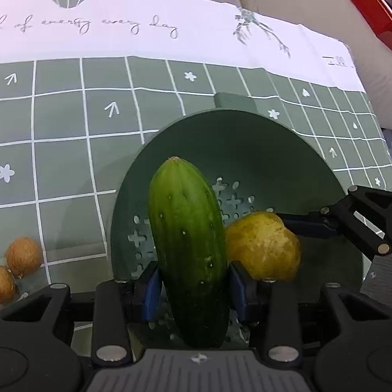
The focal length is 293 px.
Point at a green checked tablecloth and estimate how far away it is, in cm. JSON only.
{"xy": [0, 132], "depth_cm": 19.8}
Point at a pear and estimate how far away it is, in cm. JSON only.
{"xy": [262, 246], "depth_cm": 19.2}
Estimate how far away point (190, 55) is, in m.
0.315
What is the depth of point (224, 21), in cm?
36.9
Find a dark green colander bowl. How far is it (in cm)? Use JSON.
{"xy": [236, 141], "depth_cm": 21.8}
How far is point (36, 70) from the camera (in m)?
0.229
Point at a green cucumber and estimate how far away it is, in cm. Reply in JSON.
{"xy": [187, 246], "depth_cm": 11.8}
